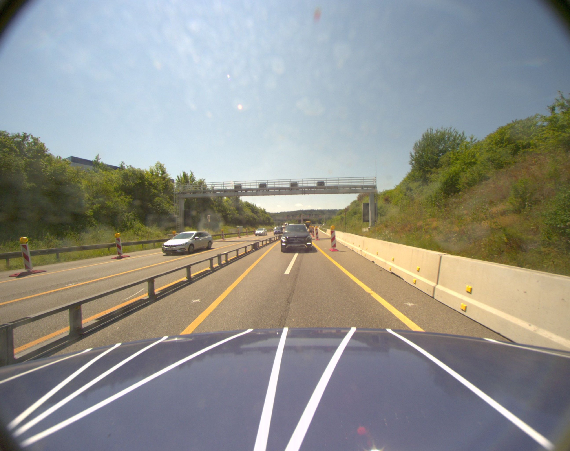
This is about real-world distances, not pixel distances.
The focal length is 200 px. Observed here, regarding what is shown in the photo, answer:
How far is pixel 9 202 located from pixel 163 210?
13.4 m

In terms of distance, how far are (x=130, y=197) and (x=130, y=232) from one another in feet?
18.7

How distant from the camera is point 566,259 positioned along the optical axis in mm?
5634

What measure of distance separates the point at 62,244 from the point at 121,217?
7.96 m

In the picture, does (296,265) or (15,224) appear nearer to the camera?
(296,265)

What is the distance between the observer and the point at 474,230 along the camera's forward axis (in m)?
8.79

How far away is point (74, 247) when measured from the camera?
14394 mm

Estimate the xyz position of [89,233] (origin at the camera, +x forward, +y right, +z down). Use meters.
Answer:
(17.87, -17.58, 0.48)

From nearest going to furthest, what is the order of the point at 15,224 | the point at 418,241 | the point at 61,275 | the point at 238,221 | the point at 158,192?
1. the point at 61,275
2. the point at 418,241
3. the point at 15,224
4. the point at 158,192
5. the point at 238,221

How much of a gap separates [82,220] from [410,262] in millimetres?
25684

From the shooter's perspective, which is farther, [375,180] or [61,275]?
[375,180]

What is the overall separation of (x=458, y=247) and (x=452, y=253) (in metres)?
2.13

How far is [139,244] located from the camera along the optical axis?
17.2 meters

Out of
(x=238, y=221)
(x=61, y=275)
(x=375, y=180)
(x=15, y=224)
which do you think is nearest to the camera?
(x=61, y=275)

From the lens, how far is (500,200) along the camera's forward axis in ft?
33.4

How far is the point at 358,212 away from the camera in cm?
3441

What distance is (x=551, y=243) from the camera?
623 cm

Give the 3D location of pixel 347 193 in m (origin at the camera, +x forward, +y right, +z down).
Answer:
(24.92, 7.60, -4.28)

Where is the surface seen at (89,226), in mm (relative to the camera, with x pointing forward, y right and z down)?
(18486, -18157, -131)

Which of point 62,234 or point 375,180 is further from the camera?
point 375,180

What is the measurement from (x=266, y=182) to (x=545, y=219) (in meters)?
24.0

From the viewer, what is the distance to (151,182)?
29.1 m

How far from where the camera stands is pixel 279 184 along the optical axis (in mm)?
26617
